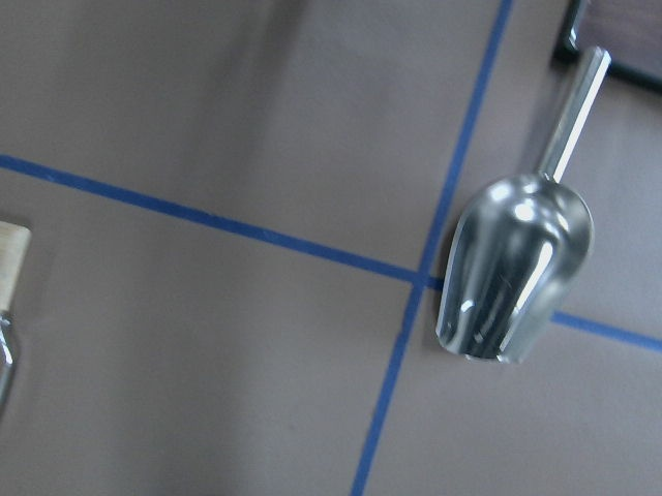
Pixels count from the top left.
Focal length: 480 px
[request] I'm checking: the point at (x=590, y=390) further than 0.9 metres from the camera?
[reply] no
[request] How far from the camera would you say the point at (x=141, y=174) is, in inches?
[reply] Roughly 14 inches from the viewpoint.
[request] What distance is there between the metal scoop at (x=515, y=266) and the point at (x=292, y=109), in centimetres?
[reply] Around 21 centimetres.
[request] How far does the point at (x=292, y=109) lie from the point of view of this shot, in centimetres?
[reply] The point at (x=292, y=109) sits about 37 centimetres away.
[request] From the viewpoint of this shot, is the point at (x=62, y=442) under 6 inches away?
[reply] no
